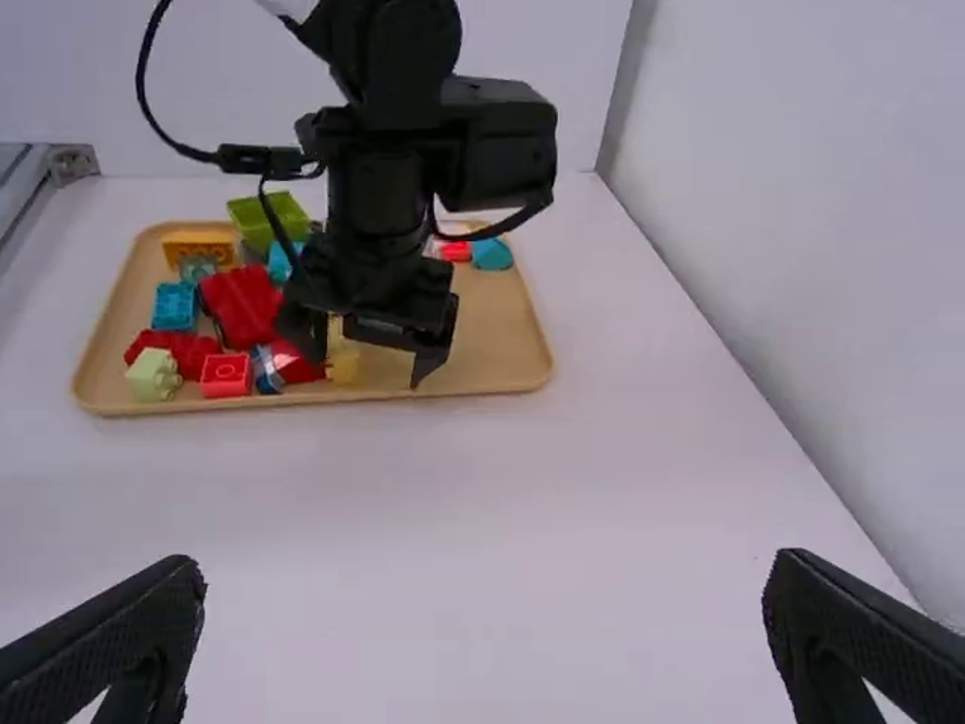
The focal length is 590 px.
Planning a pinch grasp on the red block located at (226, 377): how wide is it in meters?
Answer: 0.037
Say the depth of the blue block located at (175, 300). [meters]
Answer: 0.502
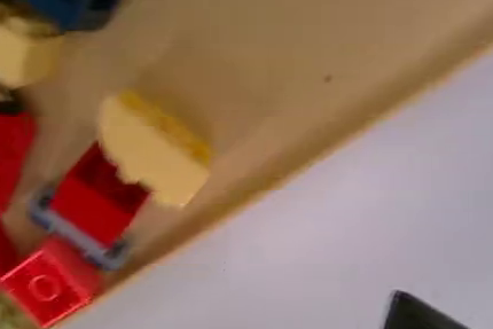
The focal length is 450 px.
Planning a pinch grasp on the glossy red block located at (53, 284): how wide is it in meters?
Answer: 0.037
Say the depth of the glossy red block located at (53, 284). [meters]
Answer: 0.206
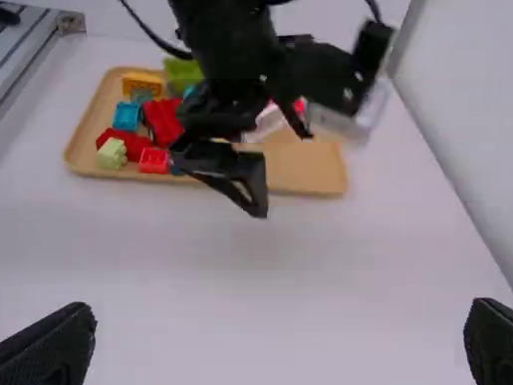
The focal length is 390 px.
Say the depth of the tray. [meters]
Answer: 0.575
